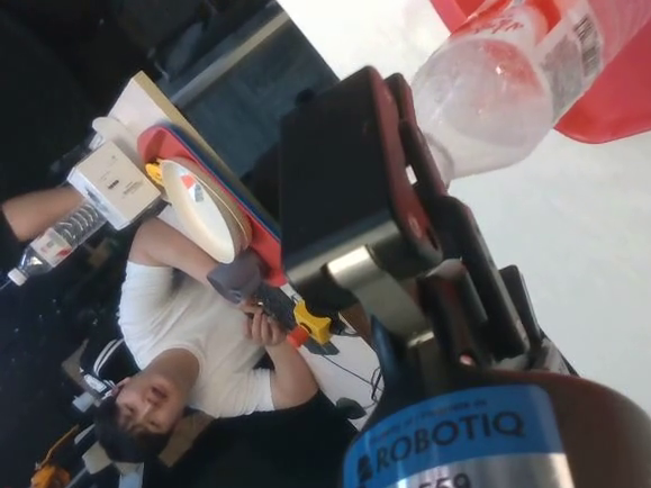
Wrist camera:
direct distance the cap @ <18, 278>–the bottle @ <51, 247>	0.09 m
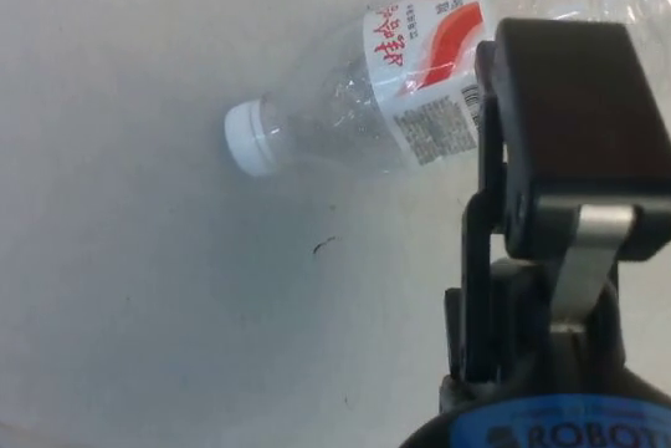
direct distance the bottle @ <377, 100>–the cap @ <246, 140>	0.06 m
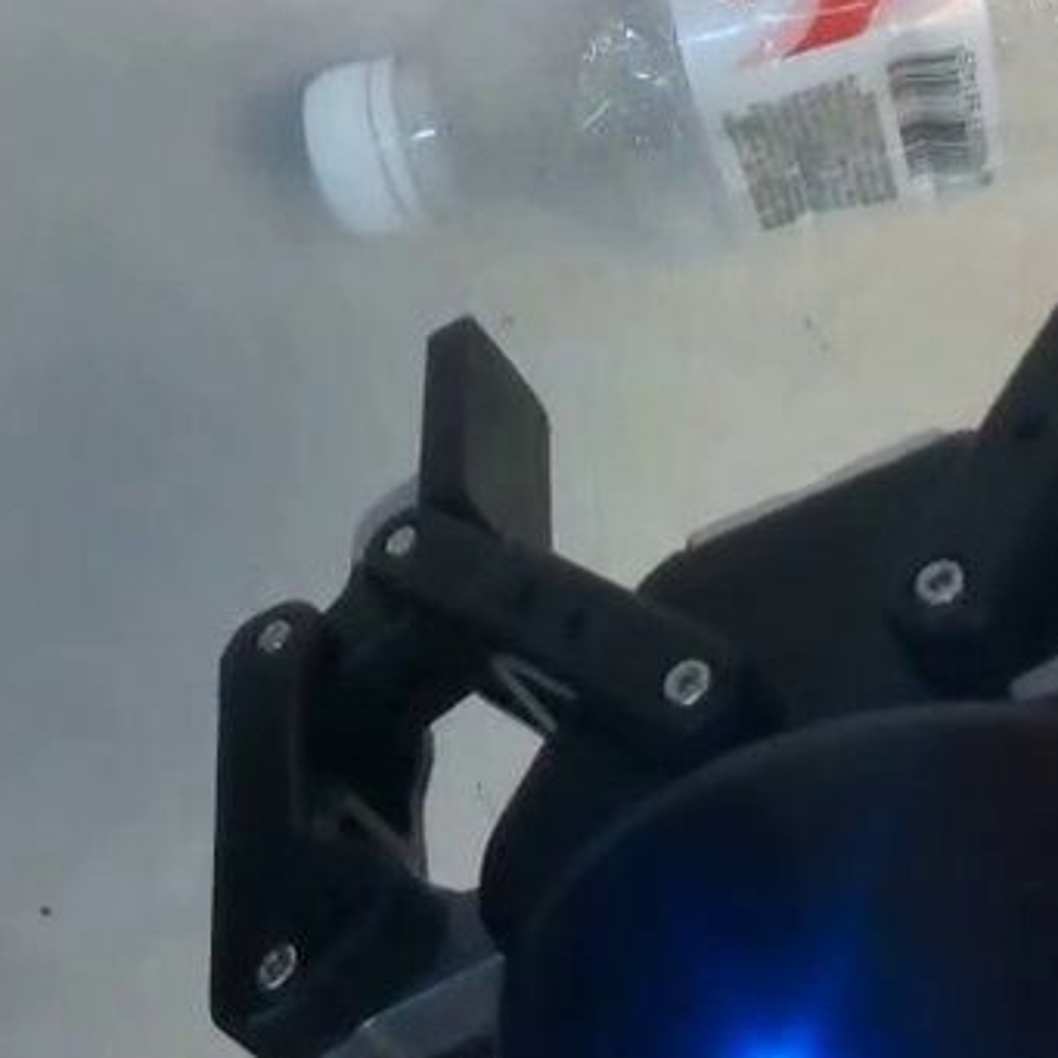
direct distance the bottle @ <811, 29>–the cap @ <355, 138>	0.09 m
